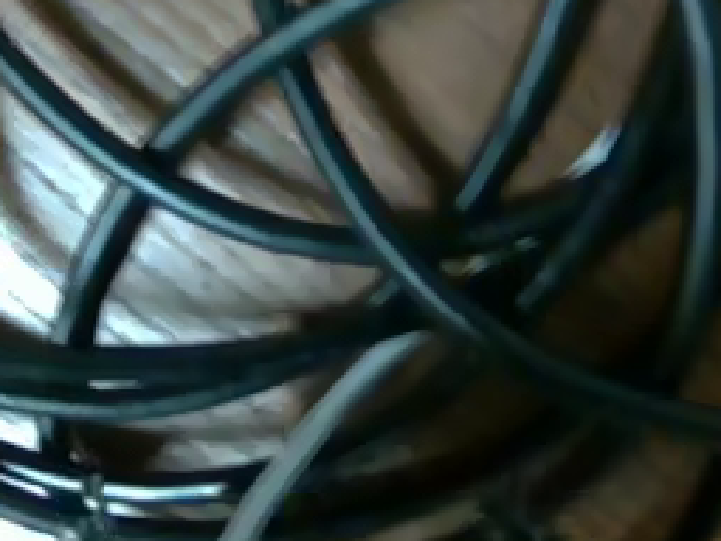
How far into the scene is point 654,128, counting from the camera?
10.7cm
Checking: how far is point 559,133 from my camera right now?
11.4cm
Does point 192,74 fall at a range of less than 20cm from the camera? Yes or no?
yes
